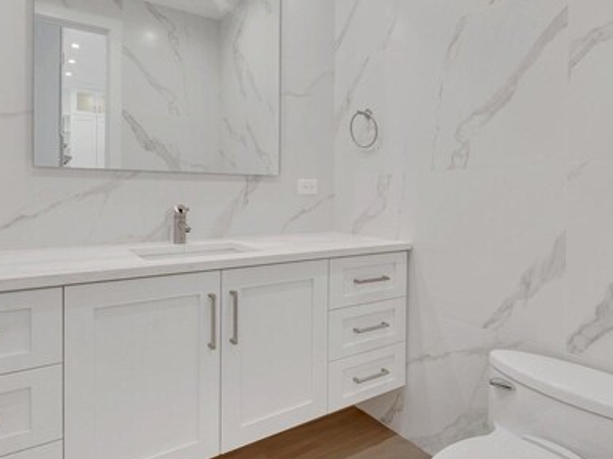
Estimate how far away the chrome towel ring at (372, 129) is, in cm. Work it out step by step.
Endpoints: (365, 108), (365, 150)
Actual size ≈ 20.6 cm
Apparent size = 150 − 108 = 42 px
Focal length ≈ 420 px
Distance = focal length × actual size / apparent size = 420 × 20.6 / 42 = 206.0 cm
